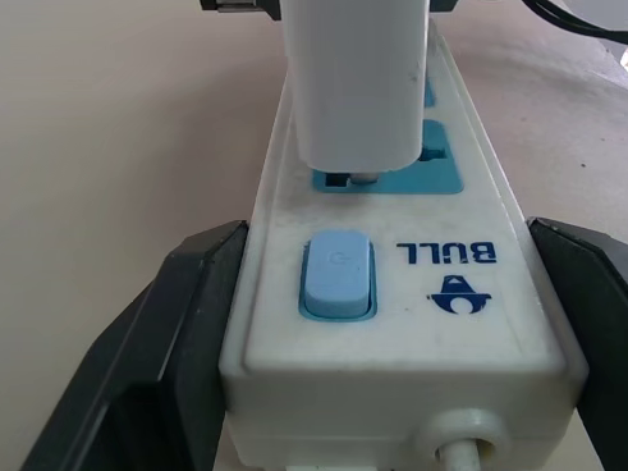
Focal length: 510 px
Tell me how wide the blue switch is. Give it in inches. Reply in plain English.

About 0.5 in, judging by the image.

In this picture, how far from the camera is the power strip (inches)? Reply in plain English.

It's roughly 3.2 in from the lens.

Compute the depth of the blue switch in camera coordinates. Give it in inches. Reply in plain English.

3.3 in or so.

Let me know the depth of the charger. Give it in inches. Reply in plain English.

That's 2.9 in.

